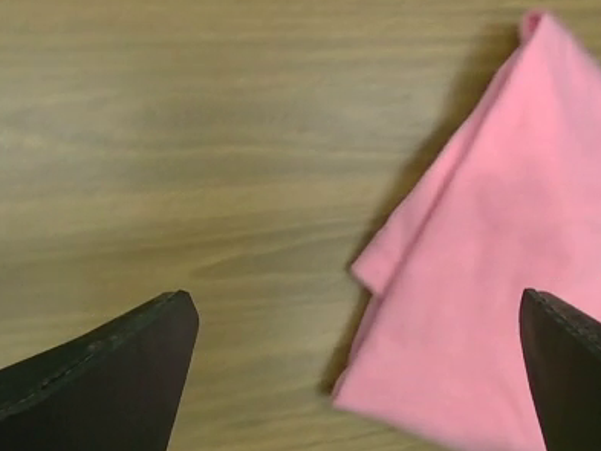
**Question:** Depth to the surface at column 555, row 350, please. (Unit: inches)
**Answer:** 4.7 inches.

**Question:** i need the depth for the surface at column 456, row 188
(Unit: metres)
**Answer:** 0.266 metres.

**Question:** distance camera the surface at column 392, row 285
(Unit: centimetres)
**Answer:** 27.2 centimetres.

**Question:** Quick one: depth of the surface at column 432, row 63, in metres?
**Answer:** 0.286 metres.

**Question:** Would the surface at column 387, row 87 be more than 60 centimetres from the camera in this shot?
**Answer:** No.

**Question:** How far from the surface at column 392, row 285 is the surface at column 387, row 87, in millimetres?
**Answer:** 93 millimetres.

